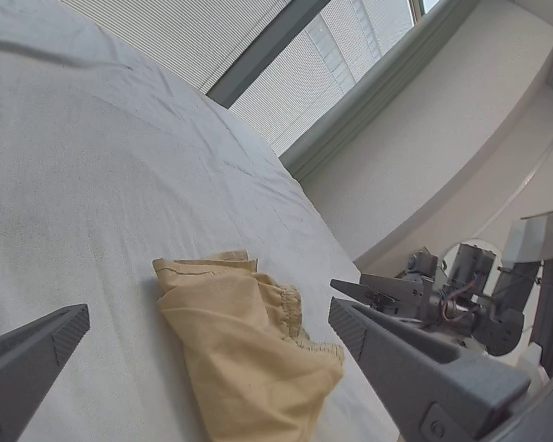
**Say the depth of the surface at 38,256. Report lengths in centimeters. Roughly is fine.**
15 centimeters.

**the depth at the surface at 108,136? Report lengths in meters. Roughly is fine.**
0.32 meters.

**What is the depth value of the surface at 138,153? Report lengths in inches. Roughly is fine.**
14 inches.

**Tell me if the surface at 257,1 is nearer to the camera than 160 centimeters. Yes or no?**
Yes.

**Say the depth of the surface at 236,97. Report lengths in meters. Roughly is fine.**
1.32 meters.

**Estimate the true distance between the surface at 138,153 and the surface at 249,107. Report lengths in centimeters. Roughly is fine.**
129 centimeters.

